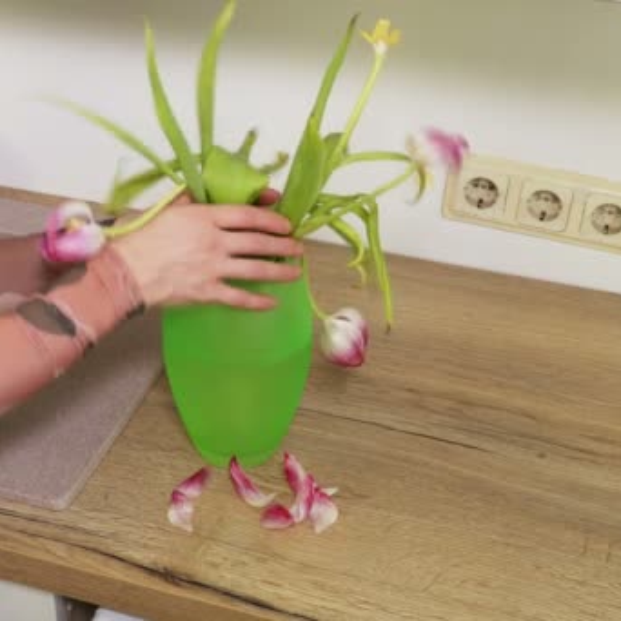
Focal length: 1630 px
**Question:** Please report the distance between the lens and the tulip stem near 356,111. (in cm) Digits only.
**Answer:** 163

